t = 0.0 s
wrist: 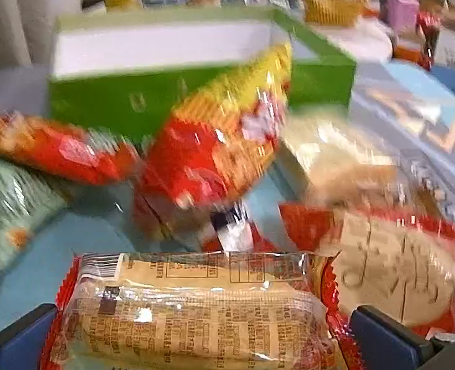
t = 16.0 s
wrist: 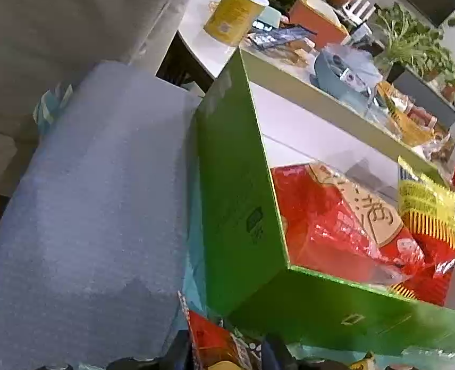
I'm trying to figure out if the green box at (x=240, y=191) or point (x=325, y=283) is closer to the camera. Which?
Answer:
point (x=325, y=283)
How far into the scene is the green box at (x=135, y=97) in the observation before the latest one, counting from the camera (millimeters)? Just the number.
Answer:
334
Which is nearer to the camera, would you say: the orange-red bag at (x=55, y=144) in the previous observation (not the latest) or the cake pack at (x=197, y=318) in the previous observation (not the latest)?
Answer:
cake pack
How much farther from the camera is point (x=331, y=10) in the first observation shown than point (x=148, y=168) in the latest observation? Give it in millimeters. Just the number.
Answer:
715
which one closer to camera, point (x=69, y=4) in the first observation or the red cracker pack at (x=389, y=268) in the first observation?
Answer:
red cracker pack at (x=389, y=268) in the first observation
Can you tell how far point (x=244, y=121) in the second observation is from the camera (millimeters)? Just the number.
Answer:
222
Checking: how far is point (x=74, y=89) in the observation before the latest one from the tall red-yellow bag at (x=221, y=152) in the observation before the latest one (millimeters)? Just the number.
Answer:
160
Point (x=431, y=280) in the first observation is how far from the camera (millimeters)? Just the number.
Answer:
186
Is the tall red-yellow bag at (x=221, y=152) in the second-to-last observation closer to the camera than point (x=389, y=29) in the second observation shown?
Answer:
Yes.
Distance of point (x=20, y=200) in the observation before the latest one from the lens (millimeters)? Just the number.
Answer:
246
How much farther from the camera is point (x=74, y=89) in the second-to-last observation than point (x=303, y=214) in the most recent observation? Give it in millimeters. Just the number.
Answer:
112
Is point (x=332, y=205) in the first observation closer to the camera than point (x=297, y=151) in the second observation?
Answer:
Yes.
